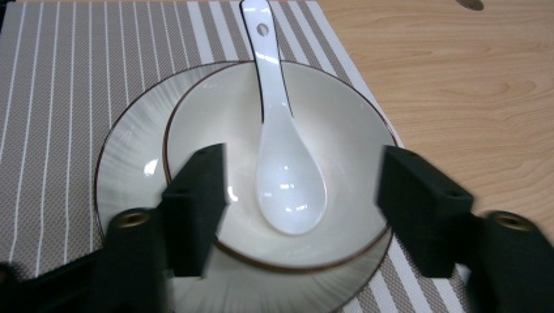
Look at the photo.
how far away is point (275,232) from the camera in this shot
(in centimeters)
16.9 centimeters, roughly.
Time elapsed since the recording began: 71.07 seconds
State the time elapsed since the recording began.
71.07 seconds
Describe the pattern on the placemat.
grey and white stripes
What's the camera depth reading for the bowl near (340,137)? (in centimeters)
The bowl near (340,137) sits about 17.1 centimeters away.
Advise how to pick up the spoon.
Grip it gently by the handle and lift it slowly so it doesn't knock against the bowl.
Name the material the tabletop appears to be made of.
wood or wood-look laminate
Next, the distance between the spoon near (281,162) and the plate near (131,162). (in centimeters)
approx 9.2 centimeters
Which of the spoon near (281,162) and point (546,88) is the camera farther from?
Point (546,88), I'd say.
